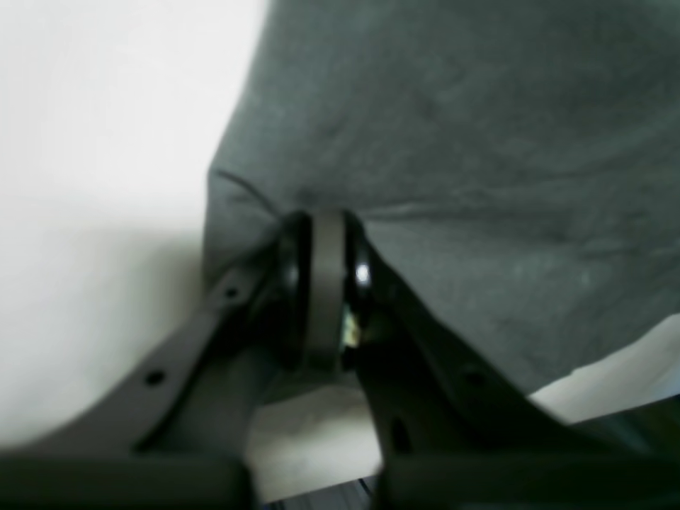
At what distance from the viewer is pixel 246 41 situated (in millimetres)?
93

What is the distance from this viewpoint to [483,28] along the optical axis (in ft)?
0.380

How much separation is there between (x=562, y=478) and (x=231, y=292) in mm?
68

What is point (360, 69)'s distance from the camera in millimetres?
109

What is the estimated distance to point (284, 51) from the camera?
0.323 feet

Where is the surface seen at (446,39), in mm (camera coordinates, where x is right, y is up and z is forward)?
(31, 62, 114)

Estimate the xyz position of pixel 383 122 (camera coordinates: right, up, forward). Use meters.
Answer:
(0.013, 0.041, 0.119)

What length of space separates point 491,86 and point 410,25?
3.5 centimetres

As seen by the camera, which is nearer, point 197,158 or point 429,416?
point 429,416

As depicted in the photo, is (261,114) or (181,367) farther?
(261,114)

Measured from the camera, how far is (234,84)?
97mm

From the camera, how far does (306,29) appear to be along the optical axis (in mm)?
98

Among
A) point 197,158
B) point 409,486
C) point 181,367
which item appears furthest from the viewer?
point 197,158

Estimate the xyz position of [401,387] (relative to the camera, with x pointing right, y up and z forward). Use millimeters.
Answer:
(12, -27, 79)

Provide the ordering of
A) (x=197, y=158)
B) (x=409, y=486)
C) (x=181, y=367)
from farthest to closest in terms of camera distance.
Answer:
(x=197, y=158) → (x=181, y=367) → (x=409, y=486)

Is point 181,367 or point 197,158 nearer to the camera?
point 181,367

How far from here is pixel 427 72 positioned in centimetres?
11.7

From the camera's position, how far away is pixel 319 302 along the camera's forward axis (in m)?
0.093

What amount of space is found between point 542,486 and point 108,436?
0.176ft

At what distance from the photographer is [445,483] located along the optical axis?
0.133 ft

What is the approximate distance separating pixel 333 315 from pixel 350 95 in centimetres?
6.3
